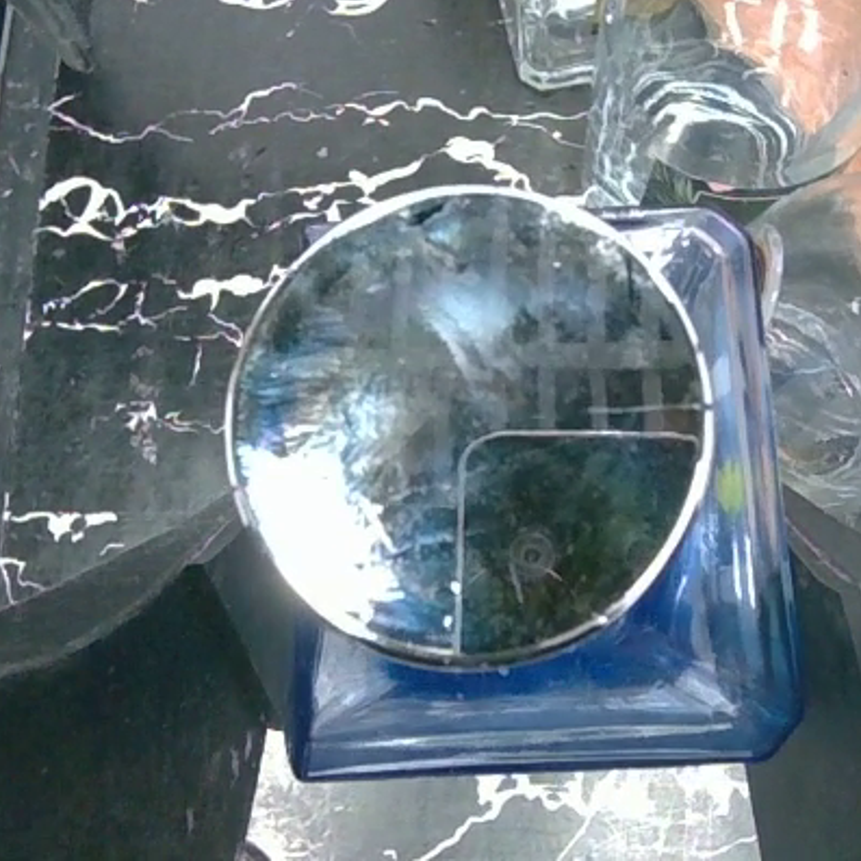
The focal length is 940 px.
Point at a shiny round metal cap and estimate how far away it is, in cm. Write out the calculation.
Pixel: (471, 426)
Edges: (302, 257), (639, 594)
Apparent size = √((639 − 302)² + (594 − 257)²) = 477 px
True size ≈ 4.9 cm
Depth = focal length × true size / apparent size = 940 × 4.9 / 477 = 9.7 cm
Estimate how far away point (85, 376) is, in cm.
38.3
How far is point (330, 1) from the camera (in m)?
0.425
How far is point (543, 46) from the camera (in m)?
0.384
